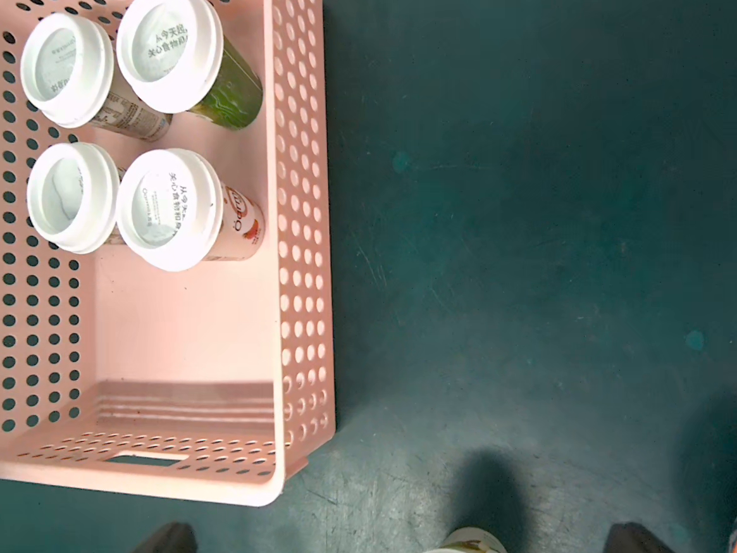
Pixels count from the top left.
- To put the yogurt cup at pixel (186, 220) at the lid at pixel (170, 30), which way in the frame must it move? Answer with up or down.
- up
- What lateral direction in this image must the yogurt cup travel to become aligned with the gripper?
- right
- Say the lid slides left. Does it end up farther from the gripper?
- yes
